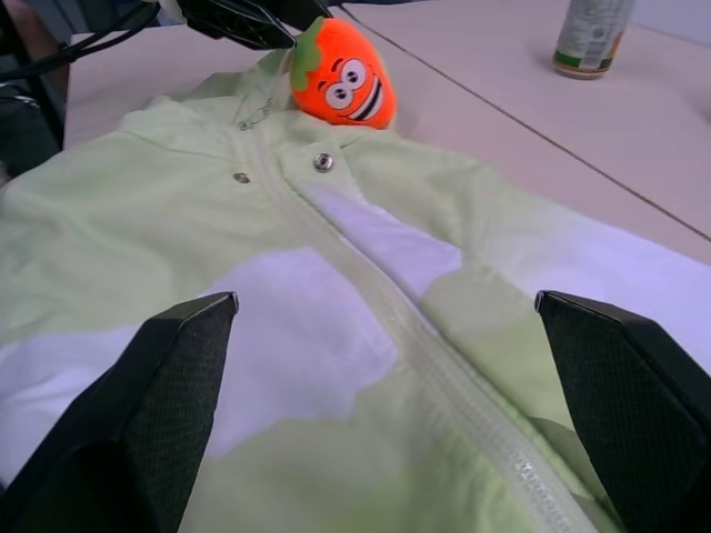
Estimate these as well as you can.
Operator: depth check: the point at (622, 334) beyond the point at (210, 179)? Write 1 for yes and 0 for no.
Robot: 0
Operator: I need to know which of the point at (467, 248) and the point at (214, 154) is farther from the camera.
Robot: the point at (214, 154)
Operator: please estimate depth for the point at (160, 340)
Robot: 7.0 cm
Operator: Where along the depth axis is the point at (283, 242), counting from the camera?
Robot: 23.2 cm
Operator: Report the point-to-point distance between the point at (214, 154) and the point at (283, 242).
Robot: 9.8 cm
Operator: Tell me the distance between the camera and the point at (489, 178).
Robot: 28.1 cm
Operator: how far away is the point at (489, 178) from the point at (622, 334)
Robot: 22.4 cm
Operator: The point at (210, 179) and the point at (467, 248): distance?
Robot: 15.8 cm
